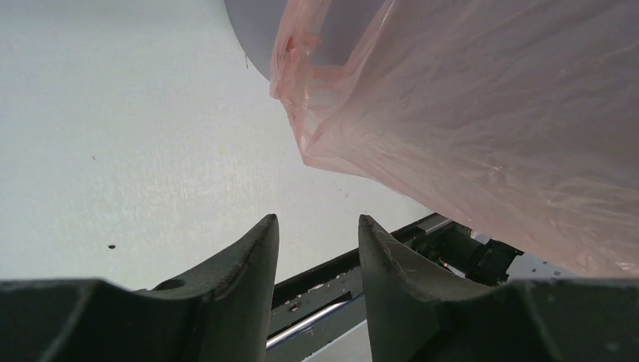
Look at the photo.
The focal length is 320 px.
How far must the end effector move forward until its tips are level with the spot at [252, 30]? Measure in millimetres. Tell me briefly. Around 162 mm to go.
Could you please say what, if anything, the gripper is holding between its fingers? The gripper isn't holding anything between its fingers.
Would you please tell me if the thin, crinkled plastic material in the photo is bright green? No, it's pale pink.
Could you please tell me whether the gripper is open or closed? The gripper is open, with a gap between its two fingers.
